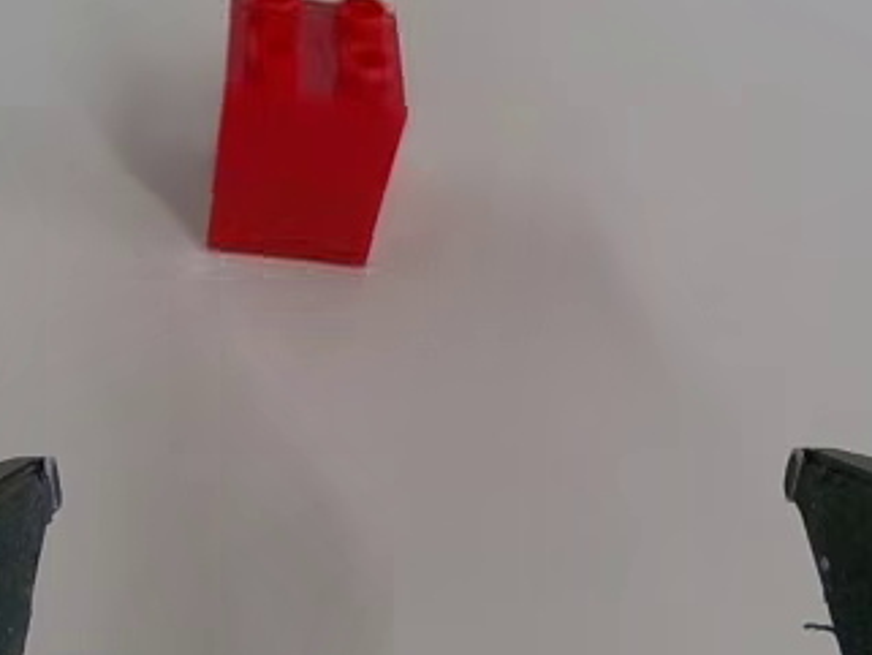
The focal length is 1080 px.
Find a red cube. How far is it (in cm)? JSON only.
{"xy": [308, 123], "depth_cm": 18.4}
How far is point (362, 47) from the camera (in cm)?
18.7
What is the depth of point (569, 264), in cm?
21.5
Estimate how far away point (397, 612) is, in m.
0.158
